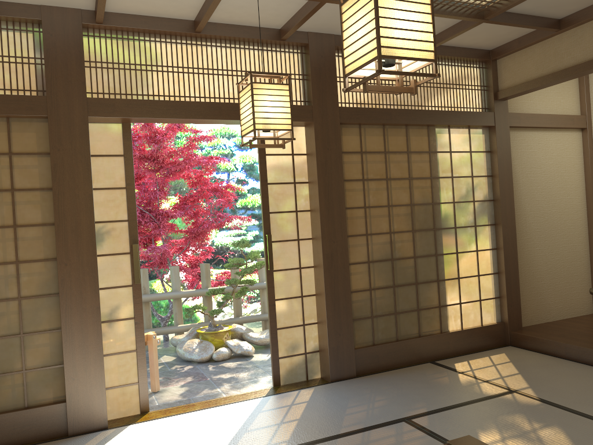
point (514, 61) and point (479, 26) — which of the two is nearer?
point (479, 26)

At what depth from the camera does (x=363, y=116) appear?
458 centimetres

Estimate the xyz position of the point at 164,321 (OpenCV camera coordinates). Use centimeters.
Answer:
(-191, 142, 739)

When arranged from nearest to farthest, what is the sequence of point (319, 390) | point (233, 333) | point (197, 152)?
point (319, 390), point (233, 333), point (197, 152)

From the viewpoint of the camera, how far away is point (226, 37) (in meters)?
4.12

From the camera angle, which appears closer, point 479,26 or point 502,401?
point 502,401

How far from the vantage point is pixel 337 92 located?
448cm

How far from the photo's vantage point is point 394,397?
389cm

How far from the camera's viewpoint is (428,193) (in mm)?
4957

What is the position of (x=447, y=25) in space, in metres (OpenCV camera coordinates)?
(1.30, -1.70, 4.44)

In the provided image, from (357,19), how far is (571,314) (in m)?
5.19

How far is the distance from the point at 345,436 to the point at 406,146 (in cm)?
273

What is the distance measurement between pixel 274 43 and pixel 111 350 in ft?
9.15

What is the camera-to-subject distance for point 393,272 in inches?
188

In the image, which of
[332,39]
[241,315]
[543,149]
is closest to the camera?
[332,39]

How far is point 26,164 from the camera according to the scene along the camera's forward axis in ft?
11.7

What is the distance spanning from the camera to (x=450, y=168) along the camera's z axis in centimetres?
507

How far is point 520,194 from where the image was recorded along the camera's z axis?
5.42m

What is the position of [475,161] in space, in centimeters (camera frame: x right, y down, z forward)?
(182, -61, 521)

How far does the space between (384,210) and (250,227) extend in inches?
246

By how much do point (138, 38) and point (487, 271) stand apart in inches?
154

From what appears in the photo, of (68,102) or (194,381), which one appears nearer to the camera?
(68,102)

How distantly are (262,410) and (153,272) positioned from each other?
675 cm
